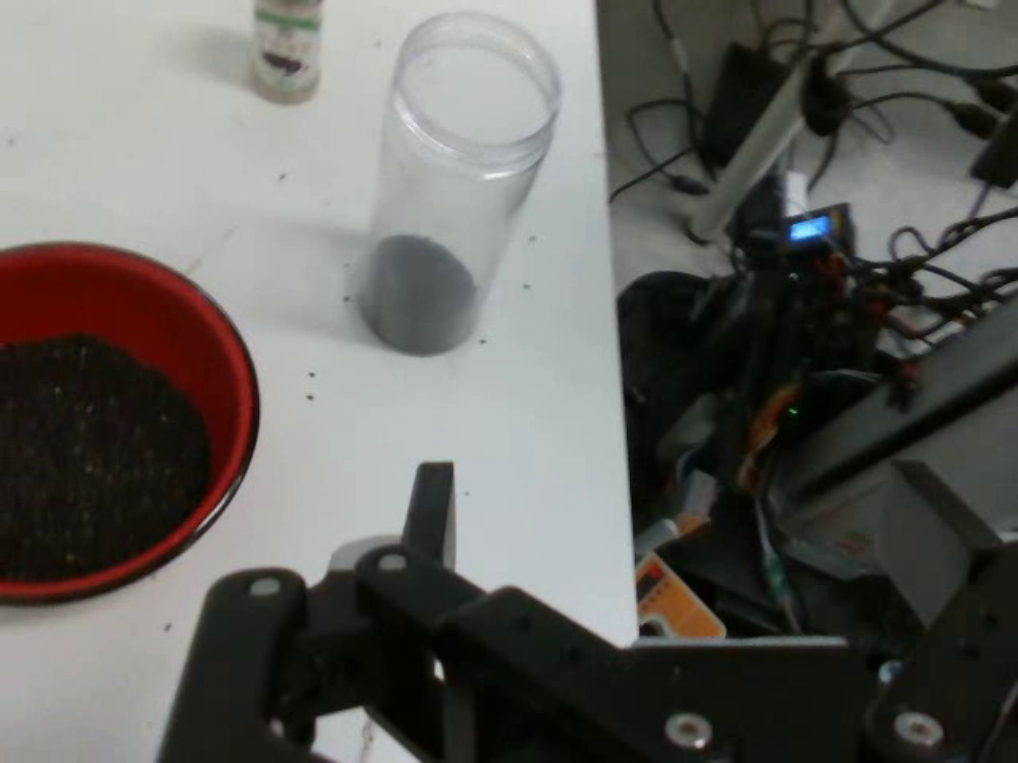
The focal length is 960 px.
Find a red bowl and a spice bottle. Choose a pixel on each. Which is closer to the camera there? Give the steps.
Red bowl: pixel (115, 294), depth ≈ 43.1 cm
Spice bottle: pixel (288, 24), depth ≈ 48.8 cm
Compare the depths: 43.1 < 48.8
Answer: red bowl
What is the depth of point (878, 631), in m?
0.86
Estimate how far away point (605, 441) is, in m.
0.51
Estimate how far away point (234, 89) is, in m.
0.54
